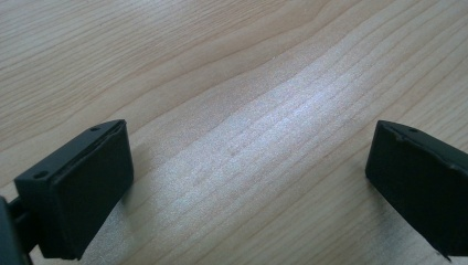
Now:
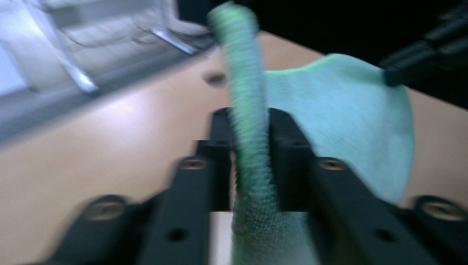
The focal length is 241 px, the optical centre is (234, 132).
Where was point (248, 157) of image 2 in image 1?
moved
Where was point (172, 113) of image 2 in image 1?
out of view
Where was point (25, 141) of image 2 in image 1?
out of view
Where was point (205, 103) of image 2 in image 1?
out of view
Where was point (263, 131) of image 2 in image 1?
moved
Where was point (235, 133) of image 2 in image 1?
moved
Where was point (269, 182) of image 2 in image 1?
moved
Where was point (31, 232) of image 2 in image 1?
out of view
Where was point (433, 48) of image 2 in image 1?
moved
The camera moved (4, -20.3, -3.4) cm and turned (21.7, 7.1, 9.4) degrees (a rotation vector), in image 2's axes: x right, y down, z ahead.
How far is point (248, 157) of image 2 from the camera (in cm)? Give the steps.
Match in image 1: it moved, so can't triangulate
Depth ≈ 9.0 cm
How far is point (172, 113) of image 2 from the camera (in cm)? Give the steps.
Match in image 1: out of view, so can't triangulate
Depth ≈ 39.9 cm
